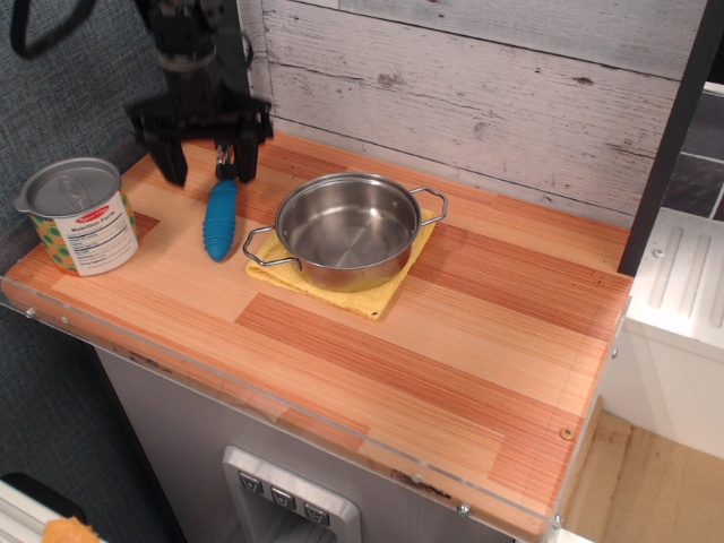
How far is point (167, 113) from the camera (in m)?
0.476
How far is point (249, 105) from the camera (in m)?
0.481
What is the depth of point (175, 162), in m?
0.515
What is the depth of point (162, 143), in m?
0.488
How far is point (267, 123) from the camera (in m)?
0.493
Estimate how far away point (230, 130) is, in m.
0.493
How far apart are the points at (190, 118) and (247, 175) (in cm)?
6.4
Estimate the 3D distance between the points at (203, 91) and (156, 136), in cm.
5.3
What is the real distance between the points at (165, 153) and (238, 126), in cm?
5.6
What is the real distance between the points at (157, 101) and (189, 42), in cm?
7.0
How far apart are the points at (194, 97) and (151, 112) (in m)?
0.037
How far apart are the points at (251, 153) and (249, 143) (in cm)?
1.0
